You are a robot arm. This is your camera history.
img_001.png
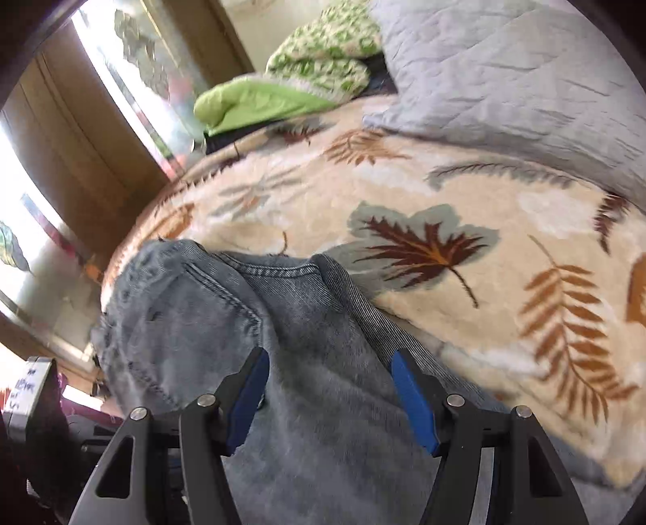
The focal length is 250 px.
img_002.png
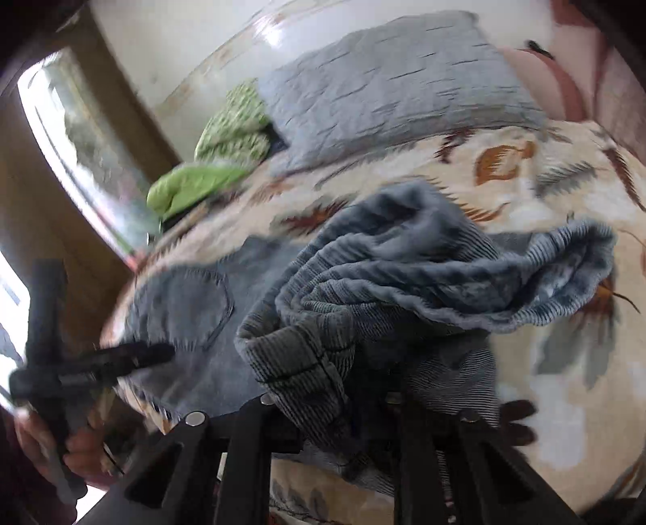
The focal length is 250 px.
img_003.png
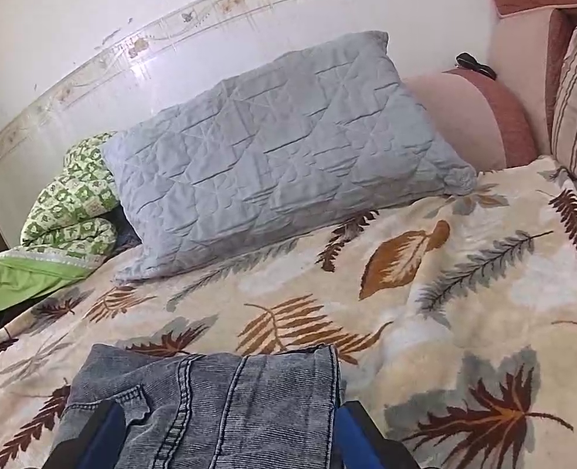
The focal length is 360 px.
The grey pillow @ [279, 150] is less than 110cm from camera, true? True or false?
true
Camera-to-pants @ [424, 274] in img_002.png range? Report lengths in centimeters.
8.5
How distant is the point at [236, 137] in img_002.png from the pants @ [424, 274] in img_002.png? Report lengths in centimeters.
76.2
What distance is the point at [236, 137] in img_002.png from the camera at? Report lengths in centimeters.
61.9
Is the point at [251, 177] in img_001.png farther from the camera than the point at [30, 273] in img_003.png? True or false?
false
